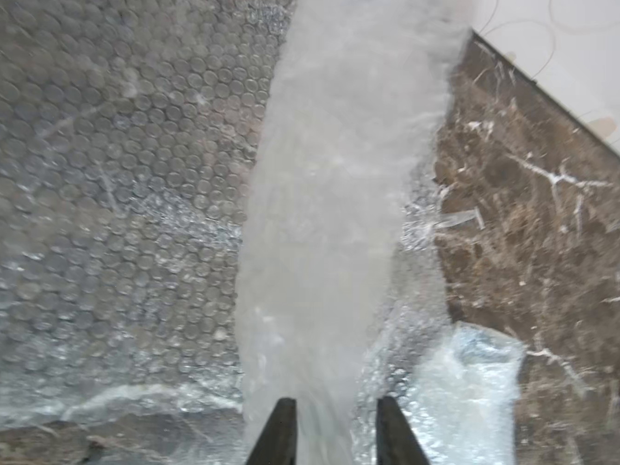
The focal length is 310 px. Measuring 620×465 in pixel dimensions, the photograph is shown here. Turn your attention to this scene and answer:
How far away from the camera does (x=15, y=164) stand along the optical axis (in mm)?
196

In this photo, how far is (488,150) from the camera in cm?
35.5

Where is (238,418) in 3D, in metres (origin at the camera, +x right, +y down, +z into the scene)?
(-0.052, 0.128, 0.231)

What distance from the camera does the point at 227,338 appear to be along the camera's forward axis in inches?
9.00

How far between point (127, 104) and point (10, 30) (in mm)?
66

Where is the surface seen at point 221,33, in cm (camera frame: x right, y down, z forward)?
(-6.6, -14.1, 24.5)

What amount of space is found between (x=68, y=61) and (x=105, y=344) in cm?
16.8

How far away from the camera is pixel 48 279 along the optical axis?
0.198 meters

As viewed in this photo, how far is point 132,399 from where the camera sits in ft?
0.687

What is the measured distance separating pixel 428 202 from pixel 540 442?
0.325 metres

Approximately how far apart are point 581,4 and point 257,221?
0.421m

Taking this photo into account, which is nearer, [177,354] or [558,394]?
[177,354]

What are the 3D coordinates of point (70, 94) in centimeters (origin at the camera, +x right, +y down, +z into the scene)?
(-14.8, -8.0, 20.8)

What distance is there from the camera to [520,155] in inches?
14.85

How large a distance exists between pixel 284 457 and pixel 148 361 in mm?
168

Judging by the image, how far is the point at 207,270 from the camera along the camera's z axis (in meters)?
0.229

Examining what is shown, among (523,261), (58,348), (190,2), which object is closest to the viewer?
(58,348)

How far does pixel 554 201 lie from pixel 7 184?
547 millimetres

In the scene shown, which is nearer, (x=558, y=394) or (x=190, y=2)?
(x=190, y=2)

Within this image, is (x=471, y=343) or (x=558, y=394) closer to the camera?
(x=471, y=343)

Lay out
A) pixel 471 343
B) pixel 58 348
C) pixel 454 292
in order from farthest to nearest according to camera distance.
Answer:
1. pixel 454 292
2. pixel 471 343
3. pixel 58 348

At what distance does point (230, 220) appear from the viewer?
237 mm

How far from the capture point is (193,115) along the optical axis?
234mm
